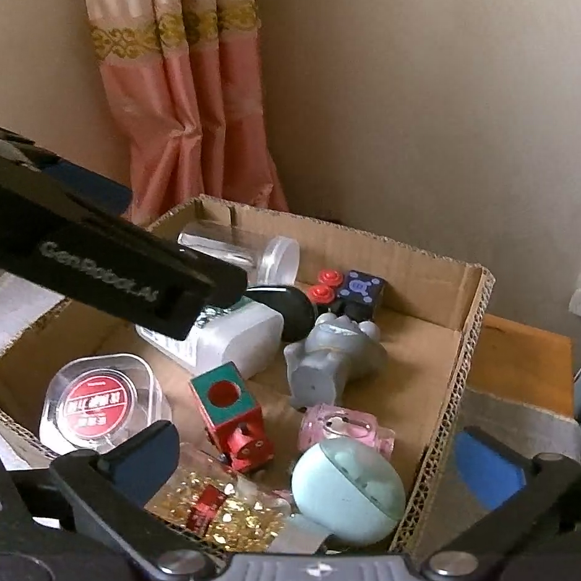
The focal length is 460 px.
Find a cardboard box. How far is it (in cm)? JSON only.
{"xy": [429, 320], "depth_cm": 35.6}
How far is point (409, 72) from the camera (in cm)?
70.5
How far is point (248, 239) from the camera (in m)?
0.380
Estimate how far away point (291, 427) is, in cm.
27.9
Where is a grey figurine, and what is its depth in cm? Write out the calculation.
Location: (339, 351)
Opposite edges: (290, 394), (372, 322)
Span in pixels = √((372 − 290)² + (394 − 322)²) = 109 px
True span ≈ 6.9 cm
Depth = focal length × true span / span in pixels = 460 × 6.9 / 109 = 29.1 cm
